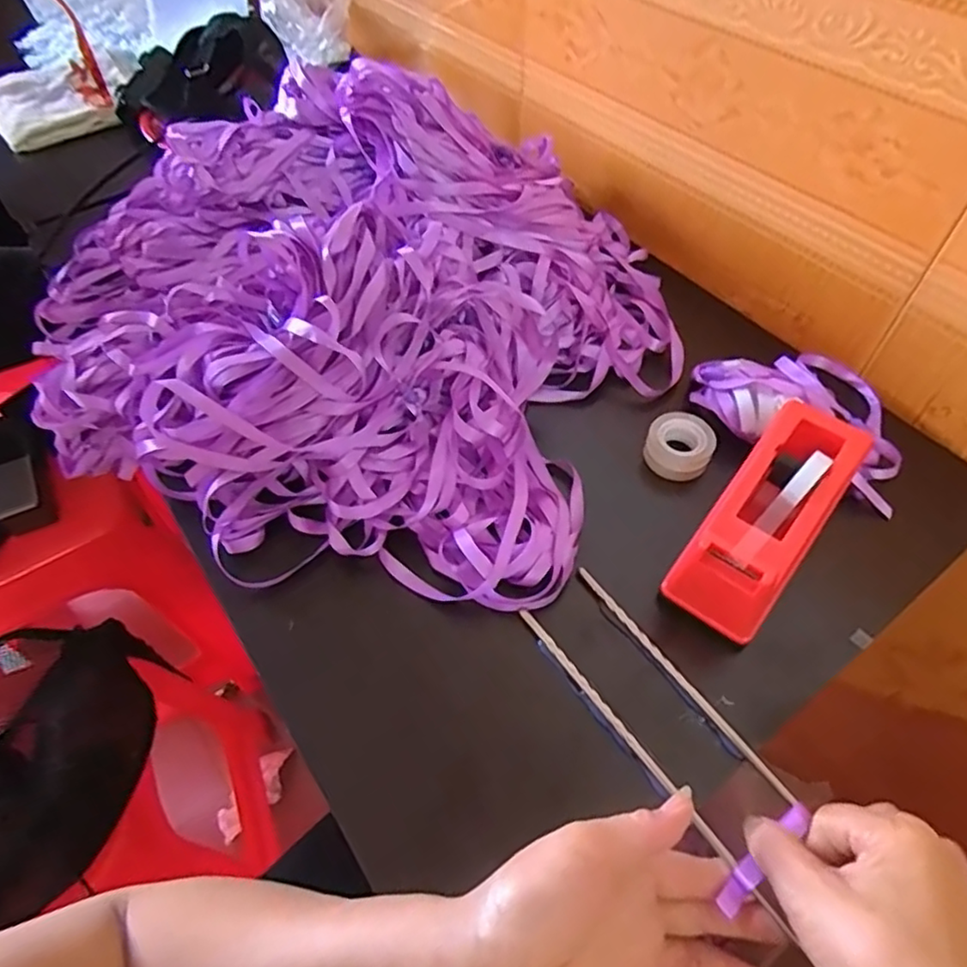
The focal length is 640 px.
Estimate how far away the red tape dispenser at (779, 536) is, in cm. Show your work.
Endpoints: (835, 416), (701, 622)
Actual span ~ 15.6 cm
Span in the image = sqrt((835 - 701)**2 + (622 - 416)**2) = 246 px
Depth = focal length * actual span / span in the image = 640 * 15.6 / 246 = 40.6 cm
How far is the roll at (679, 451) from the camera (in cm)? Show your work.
Endpoints: (643, 446), (716, 446)
Actual span ~ 5.5 cm
Span in the image = 716 - 643 = 73 px
Depth = focal length * actual span / span in the image = 640 * 5.5 / 73 = 48.2 cm
